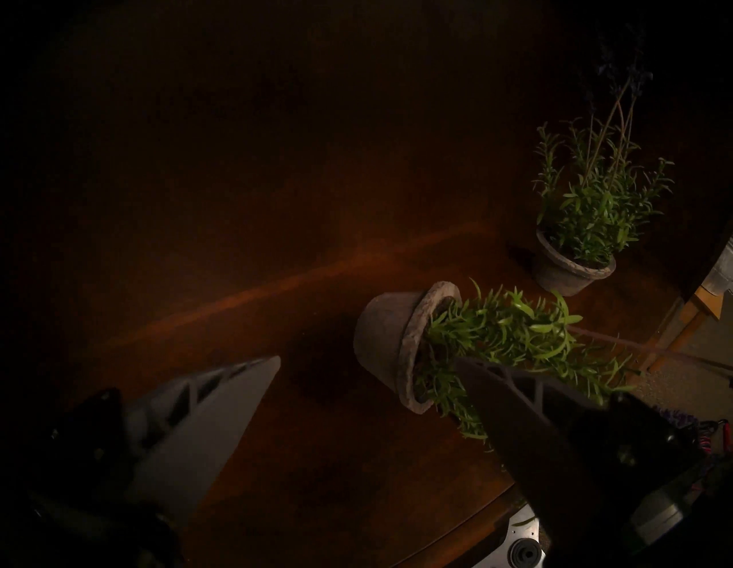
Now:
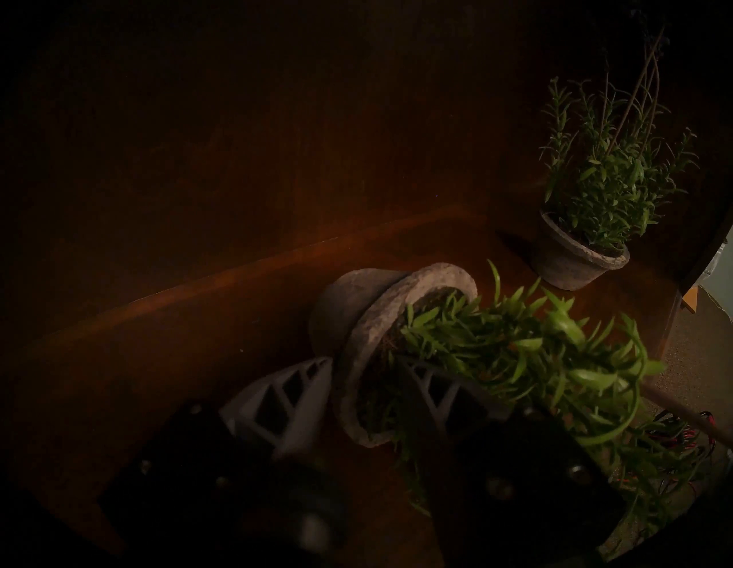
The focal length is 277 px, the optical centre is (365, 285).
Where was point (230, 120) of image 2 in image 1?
[299, 175]
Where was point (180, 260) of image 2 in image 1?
[260, 269]
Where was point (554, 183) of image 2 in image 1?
[546, 209]
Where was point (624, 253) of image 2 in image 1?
[610, 265]
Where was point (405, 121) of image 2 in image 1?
[425, 163]
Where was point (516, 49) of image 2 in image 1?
[520, 91]
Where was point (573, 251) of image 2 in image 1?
[559, 264]
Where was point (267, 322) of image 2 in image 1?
[321, 315]
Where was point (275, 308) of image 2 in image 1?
[327, 305]
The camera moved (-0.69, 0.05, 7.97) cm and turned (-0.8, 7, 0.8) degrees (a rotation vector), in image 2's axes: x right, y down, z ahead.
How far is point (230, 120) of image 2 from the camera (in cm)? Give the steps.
Match in image 1: (299, 175)
Lens distortion: too large to triangulate
Estimated depth ~ 16.2 cm
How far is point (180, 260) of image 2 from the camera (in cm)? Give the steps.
Match in image 1: (260, 269)
Lens distortion: too large to triangulate
Estimated depth ~ 20.2 cm
